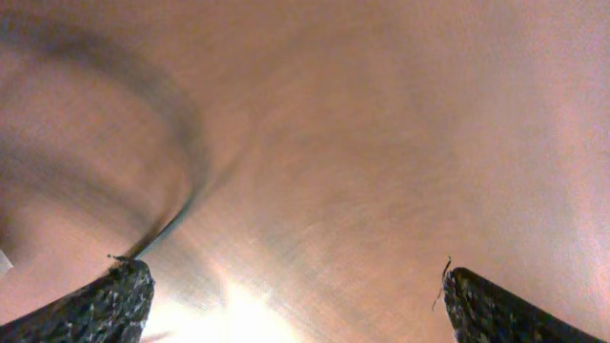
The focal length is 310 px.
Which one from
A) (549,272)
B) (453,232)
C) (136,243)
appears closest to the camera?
(136,243)

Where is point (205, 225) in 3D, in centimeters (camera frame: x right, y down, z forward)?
(-5.0, 2.6, 15.4)

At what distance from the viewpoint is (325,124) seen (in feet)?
0.545

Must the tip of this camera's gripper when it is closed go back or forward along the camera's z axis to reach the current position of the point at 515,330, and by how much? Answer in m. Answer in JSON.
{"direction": "back", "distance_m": 0.027}

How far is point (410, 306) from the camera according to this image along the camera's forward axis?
0.240 m

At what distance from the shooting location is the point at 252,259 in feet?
0.557

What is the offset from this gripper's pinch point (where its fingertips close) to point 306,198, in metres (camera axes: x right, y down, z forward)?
(0.001, -0.019, 0.079)

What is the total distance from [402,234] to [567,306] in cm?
31.0

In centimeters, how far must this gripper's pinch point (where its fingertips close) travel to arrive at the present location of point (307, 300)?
11.0

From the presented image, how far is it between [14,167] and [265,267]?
11.9 cm

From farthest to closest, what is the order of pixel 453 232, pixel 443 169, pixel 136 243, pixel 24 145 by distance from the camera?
pixel 453 232
pixel 443 169
pixel 136 243
pixel 24 145

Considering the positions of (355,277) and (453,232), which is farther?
(453,232)

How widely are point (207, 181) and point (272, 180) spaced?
33 millimetres

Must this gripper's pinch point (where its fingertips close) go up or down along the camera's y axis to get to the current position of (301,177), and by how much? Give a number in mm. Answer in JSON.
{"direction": "up", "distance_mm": 31}

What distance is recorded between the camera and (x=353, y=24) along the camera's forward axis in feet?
0.517

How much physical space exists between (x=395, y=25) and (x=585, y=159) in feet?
0.853

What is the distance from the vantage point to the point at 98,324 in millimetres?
70

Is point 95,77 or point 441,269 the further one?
point 441,269

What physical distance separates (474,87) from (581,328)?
16.09 inches

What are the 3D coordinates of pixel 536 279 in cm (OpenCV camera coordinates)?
(23.6, 11.0, 31.4)

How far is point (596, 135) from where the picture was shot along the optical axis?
0.944ft

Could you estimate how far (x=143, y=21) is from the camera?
0.121 meters

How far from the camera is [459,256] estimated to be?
24.9cm

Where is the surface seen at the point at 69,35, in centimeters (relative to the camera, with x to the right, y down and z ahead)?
(-8.7, -5.0, 11.2)

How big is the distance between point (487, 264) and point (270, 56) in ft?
0.832

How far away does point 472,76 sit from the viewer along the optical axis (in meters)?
0.201

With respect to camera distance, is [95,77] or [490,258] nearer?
[95,77]
